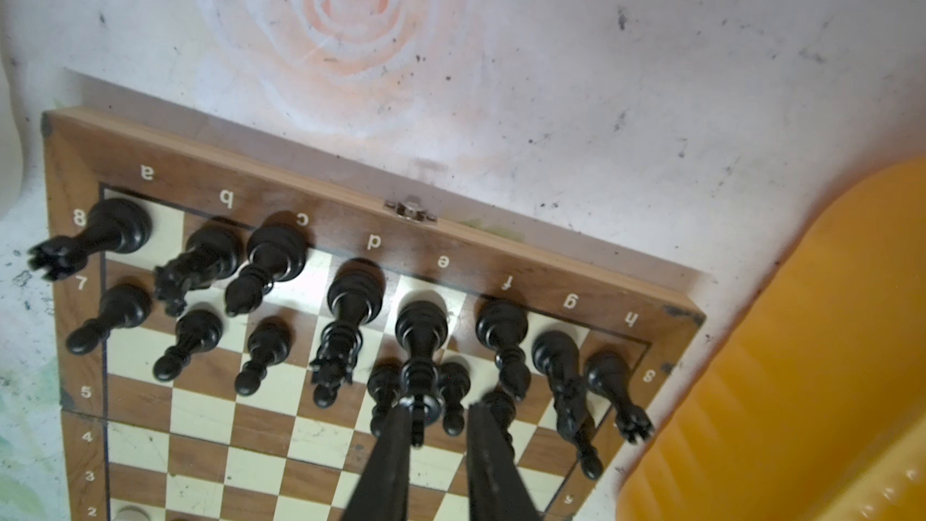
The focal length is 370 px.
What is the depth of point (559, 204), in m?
0.141
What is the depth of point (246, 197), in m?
0.123
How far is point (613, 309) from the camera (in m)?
0.140
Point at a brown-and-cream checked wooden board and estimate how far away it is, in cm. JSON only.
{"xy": [181, 449], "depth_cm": 16.4}
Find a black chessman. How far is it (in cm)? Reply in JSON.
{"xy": [119, 226], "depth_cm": 11.7}
